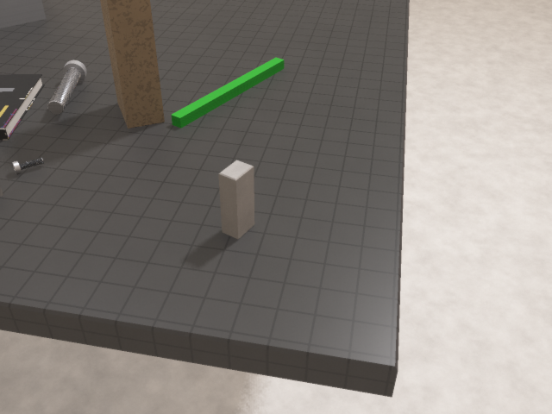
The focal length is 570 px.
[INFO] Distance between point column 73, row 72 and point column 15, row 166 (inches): 7
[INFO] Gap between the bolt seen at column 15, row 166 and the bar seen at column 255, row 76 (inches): 5
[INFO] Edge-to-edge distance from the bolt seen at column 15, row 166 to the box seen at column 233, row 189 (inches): 7
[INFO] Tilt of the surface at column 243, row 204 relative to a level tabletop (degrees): 90
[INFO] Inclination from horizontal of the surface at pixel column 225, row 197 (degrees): 90
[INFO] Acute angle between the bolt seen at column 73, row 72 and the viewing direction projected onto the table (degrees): 4
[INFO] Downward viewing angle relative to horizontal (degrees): 37
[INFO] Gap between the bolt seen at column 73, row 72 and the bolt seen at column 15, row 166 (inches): 3
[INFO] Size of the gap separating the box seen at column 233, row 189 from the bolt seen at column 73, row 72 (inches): 10
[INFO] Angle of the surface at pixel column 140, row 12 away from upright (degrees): 0
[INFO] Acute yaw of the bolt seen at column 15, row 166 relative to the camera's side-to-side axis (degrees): 33
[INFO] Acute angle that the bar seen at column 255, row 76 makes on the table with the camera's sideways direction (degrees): 55
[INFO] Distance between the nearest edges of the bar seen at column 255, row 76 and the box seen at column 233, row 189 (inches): 6
